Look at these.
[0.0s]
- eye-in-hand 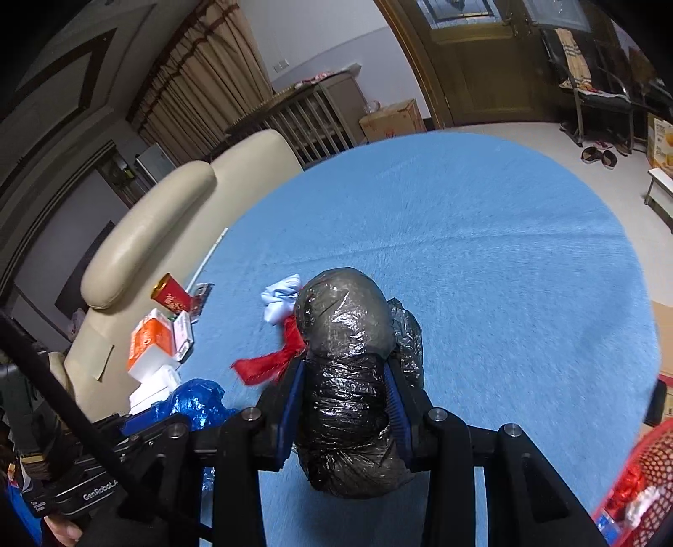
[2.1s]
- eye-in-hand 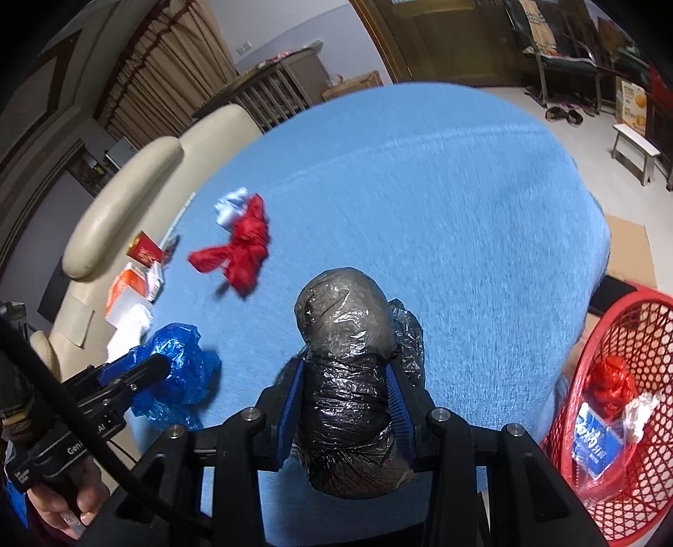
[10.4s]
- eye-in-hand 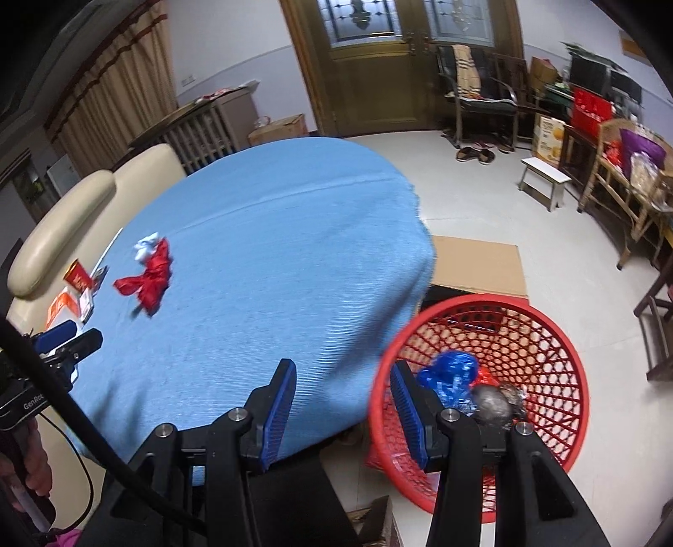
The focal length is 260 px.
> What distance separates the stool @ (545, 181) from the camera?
Its depth is about 102 cm.
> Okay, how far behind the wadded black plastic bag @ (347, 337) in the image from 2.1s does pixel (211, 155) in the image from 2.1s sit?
Just about 59 cm.
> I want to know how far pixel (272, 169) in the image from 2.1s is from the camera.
42 cm.
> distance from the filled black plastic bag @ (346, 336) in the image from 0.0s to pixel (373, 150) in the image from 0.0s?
Approximately 59 cm.
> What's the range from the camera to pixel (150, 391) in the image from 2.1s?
Depth: 15 cm.
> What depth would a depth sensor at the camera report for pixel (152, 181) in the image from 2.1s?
Somewhere near 53 cm.
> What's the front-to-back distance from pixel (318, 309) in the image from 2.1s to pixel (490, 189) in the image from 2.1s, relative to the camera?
My estimate is 7 cm.
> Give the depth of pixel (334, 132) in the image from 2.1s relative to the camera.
Estimated at 40 cm.
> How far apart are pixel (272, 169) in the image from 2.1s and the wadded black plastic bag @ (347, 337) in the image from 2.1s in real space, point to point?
Approximately 42 cm.
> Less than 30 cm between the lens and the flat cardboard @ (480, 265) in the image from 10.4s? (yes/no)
no
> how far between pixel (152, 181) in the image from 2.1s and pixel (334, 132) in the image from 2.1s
approx 54 cm
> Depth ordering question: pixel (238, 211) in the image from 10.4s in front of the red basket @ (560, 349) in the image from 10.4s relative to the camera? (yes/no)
no
